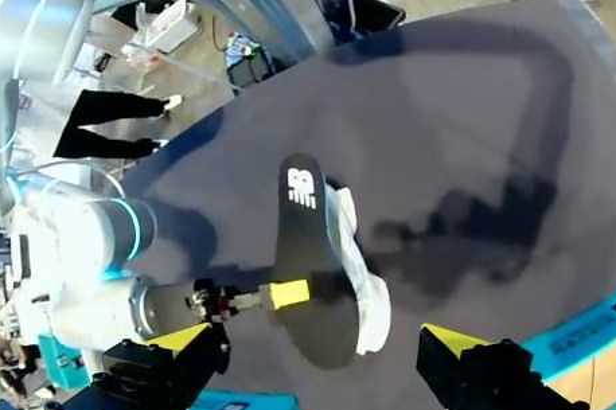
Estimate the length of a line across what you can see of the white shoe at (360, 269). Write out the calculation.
Physical size ~ 27.2 cm
Edge pixels: (342, 188), (379, 349)
Size in pixels = sqrt((379 - 342)**2 + (349 - 188)**2) = 165 px
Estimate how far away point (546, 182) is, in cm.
37.1
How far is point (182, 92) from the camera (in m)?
1.66
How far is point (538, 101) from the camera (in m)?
0.37
